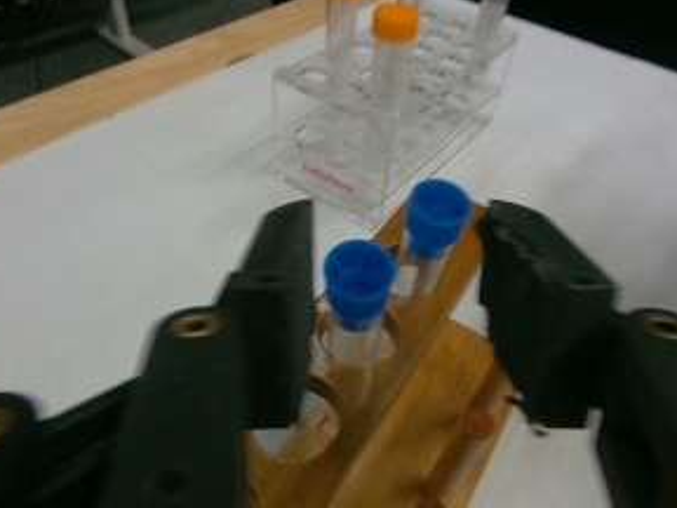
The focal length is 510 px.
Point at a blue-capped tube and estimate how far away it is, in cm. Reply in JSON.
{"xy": [440, 201], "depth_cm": 13.9}
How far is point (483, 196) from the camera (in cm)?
33.0
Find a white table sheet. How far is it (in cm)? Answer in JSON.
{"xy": [22, 273], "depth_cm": 25.7}
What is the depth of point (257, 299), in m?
0.075
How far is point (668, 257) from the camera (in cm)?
30.2
